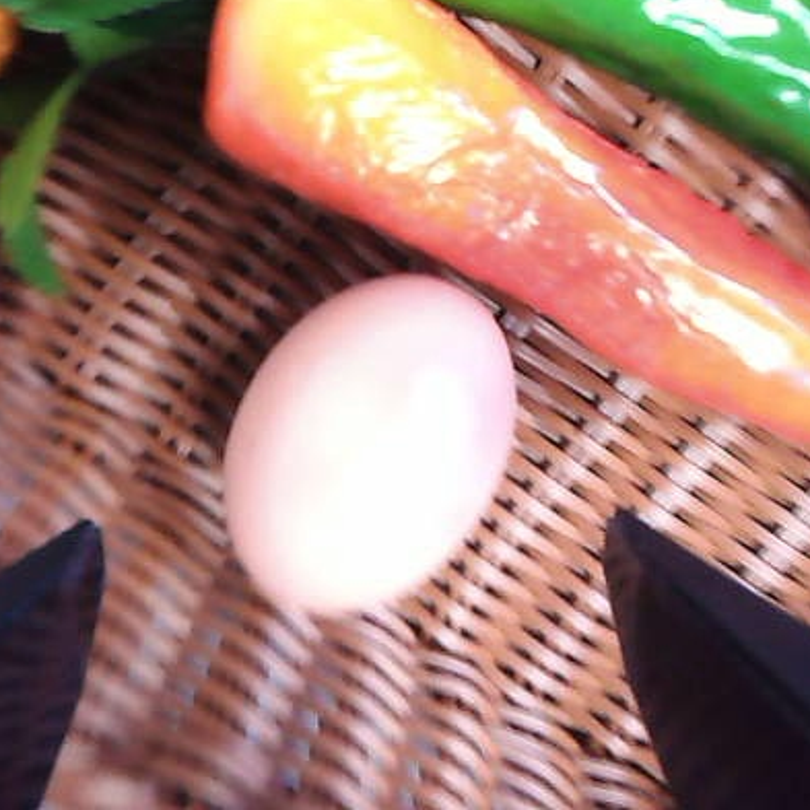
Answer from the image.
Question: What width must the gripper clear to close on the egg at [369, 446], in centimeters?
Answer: about 4 cm

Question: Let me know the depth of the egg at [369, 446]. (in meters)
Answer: about 0.14 m

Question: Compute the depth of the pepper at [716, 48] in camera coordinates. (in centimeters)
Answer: about 14 cm

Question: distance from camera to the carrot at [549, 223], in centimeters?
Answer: about 14 cm

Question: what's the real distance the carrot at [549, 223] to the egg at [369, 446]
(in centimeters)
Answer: about 4 cm

